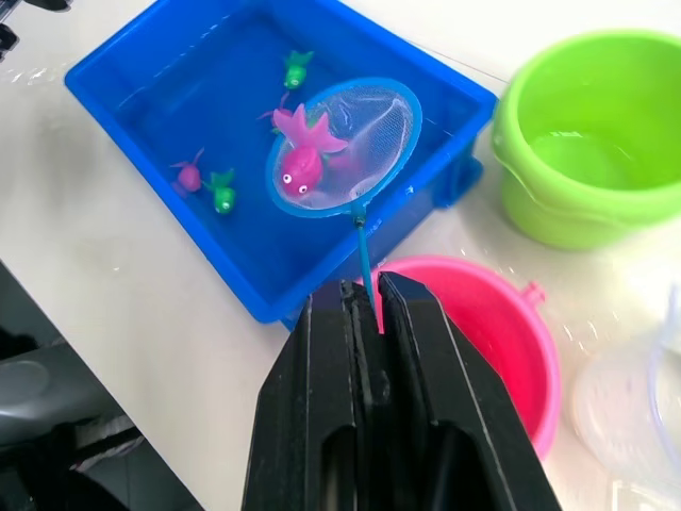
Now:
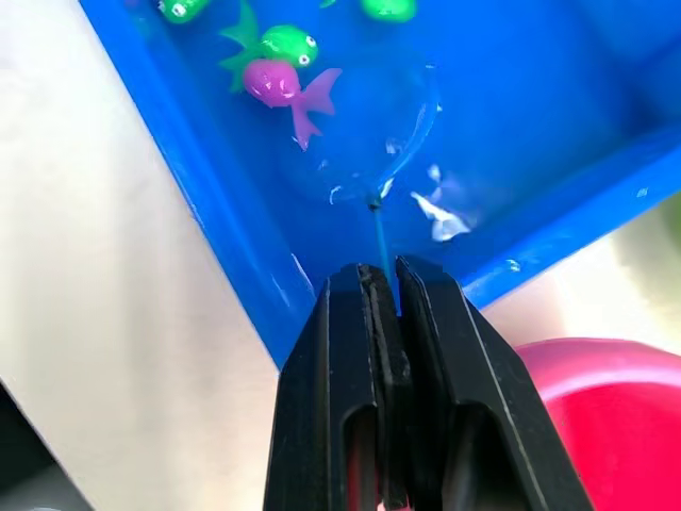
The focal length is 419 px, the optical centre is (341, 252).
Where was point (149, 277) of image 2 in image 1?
[228, 316]
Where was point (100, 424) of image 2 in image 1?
[213, 406]
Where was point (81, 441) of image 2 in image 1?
[204, 419]
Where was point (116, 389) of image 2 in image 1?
[219, 383]
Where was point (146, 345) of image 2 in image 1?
[232, 354]
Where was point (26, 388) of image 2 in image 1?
[170, 395]
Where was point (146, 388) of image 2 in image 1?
[236, 378]
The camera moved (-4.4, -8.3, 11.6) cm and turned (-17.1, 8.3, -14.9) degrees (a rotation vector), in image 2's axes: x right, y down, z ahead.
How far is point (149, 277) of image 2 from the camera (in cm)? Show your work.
Match in image 1: (228, 316)
Lens distortion: small
With the camera's turn undone = (228, 316) rotated by (17.1, -8.3, 14.9) degrees = (162, 150)
Shift in y = 150 - 277 = -127 px
Pixels from centre = 150 - 252 = -102 px
Depth = (focal length * move down - pixels from centre * move ahead) / shift = (419 * (-8.3) - (-102) * 11.6) / (-127) = (-3477.7 - (-1183.2)) / (-127) = -2294.5 / (-127) = 18.1 cm
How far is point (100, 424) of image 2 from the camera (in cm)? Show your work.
Match in image 1: (213, 406)
Lens distortion: small
With the camera's turn undone = (213, 406) rotated by (17.1, -8.3, 14.9) degrees = (132, 235)
Shift in y = 235 - 424 = -189 px
Pixels from centre = 235 - 252 = -17 px
Depth = (focal length * move down - pixels from centre * move ahead) / shift = (419 * (-8.3) - (-17) * 11.6) / (-189) = (-3477.7 - (-197.2)) / (-189) = -3280.5 / (-189) = 17.4 cm
